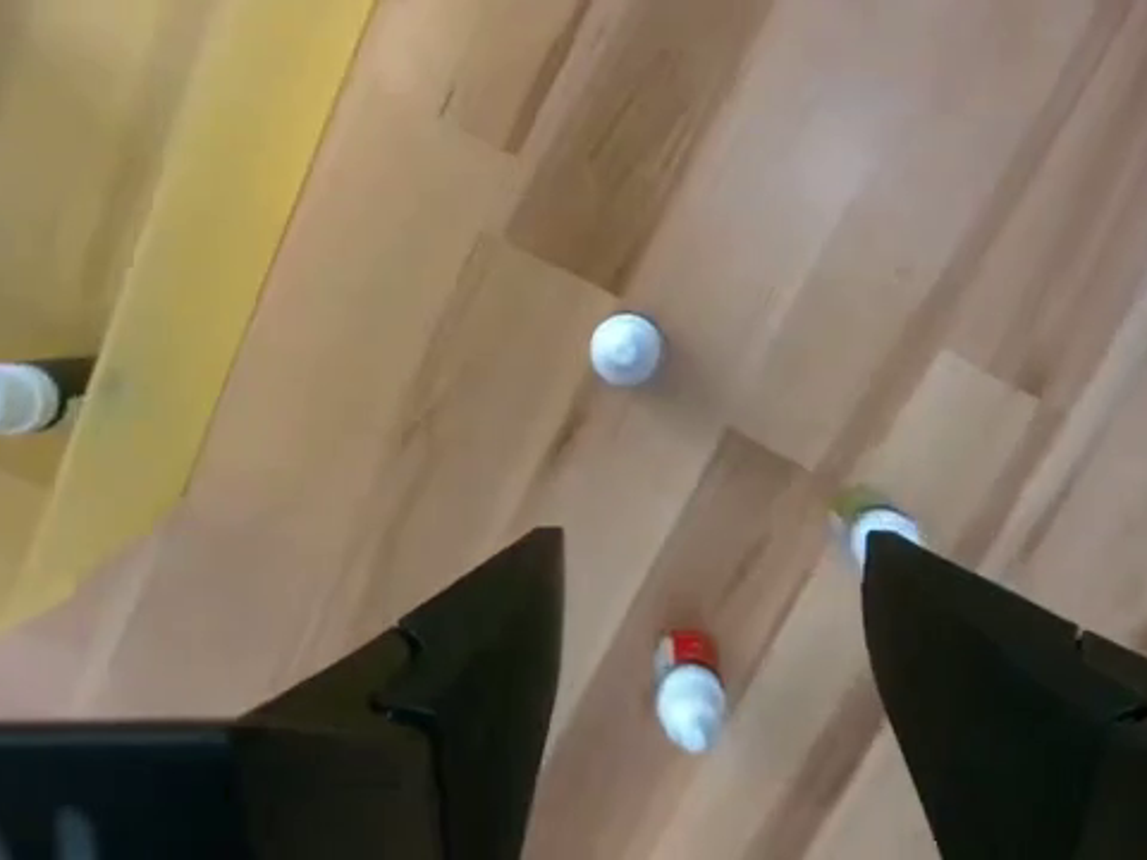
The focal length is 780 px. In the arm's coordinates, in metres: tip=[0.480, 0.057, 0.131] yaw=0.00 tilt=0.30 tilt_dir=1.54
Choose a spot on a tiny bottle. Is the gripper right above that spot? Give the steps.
Tiny bottle: at (5, 397)
Going straight down, the gripper lands at: (688, 483)
Error right in the picture ≈ -0.167 m
Error up in the picture ≈ 0.026 m
Picture right, in the arm's axes = (cos(yaw), sin(yaw)) = (cos(0.00), sin(0.00)) = (1.000, 0.000)
Picture up, in the arm's axes = (-sin(yaw), cos(yaw)) = (0.000, 1.000)
Move = error right * picture right + error up * picture up = -0.167 * (1.000, 0.000) + 0.026 * (0.000, 1.000) = (-0.167, 0.026) m
Target = tip + move = (0.480, 0.057) + (-0.167, 0.026) = (0.313, 0.083) m
Distance to move = sqrt((-0.167)^2 + 0.026^2) = 0.169 m
Lined up (within 0.02 m)? 0.169 >= 0.02, so no
